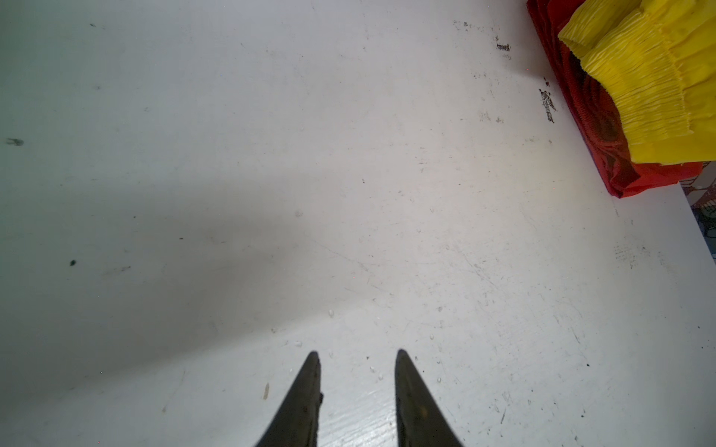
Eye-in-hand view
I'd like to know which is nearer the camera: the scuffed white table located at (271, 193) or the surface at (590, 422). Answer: The scuffed white table located at (271, 193)
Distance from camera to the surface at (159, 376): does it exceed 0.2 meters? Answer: Nope
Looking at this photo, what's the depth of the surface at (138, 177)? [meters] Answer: 0.155 meters
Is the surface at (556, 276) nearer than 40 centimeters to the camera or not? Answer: Yep
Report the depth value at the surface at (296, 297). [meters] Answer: 0.171 meters
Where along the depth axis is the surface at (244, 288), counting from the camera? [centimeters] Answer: 16.1 centimeters
